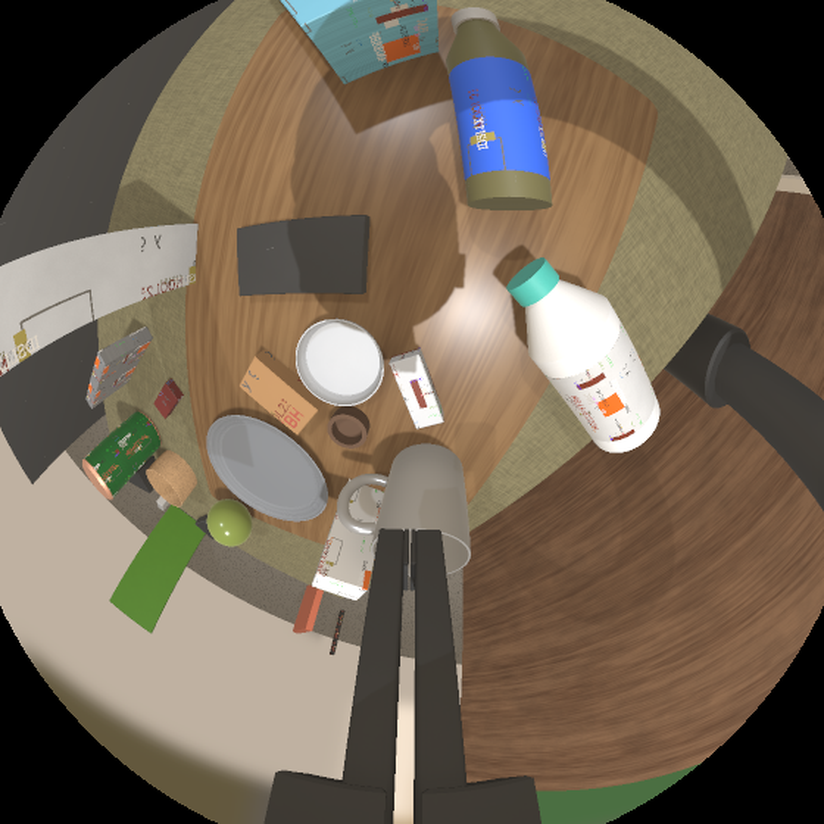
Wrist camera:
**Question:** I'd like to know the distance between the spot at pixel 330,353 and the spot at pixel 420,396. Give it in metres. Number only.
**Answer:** 0.08

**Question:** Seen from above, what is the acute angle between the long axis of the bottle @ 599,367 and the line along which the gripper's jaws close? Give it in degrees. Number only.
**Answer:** 41

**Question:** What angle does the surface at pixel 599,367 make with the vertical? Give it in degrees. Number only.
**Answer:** 84

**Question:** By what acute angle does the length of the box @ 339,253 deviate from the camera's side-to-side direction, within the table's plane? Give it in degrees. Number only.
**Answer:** 5

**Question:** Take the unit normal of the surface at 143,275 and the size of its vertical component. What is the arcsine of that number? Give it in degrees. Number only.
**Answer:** 0

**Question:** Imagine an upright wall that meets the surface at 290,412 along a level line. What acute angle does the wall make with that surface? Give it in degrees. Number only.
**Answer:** 90

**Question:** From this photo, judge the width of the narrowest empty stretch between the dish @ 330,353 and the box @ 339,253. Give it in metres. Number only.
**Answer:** 0.02

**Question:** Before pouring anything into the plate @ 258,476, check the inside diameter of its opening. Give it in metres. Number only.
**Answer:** 0.16

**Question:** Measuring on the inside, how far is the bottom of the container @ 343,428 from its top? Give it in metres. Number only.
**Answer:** 0.01

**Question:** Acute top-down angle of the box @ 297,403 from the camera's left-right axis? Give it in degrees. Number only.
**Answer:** 44

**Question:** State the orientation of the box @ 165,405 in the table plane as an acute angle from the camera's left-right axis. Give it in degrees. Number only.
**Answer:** 31

